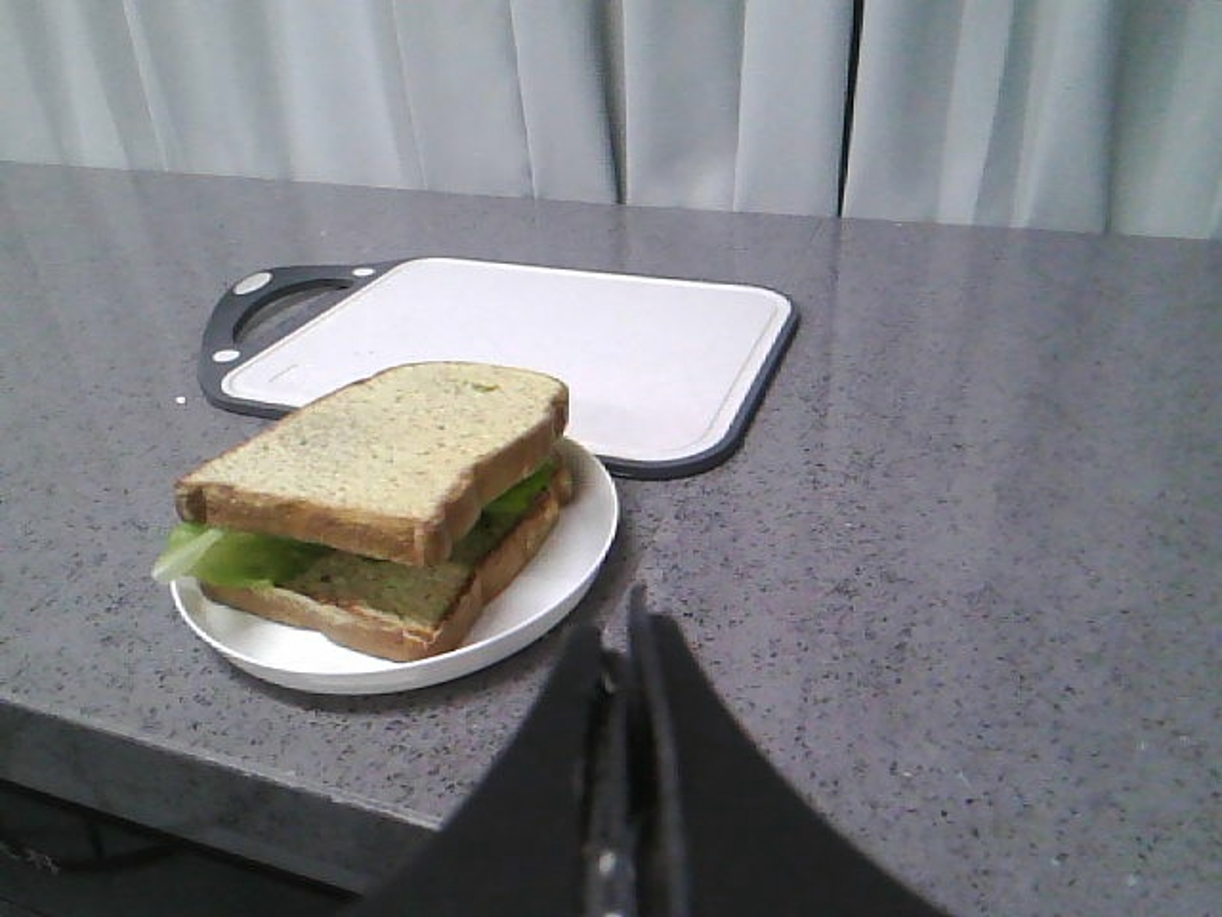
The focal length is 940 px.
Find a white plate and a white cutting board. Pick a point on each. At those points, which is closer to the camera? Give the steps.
White plate: at (281, 654), depth ≈ 35.7 cm
White cutting board: at (663, 362), depth ≈ 55.4 cm
Compare the depths: 35.7 < 55.4
Closer to the camera: white plate
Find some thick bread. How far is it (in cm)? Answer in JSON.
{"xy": [384, 469], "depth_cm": 34.7}
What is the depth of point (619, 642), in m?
0.105
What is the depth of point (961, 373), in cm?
53.8
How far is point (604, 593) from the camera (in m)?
0.384
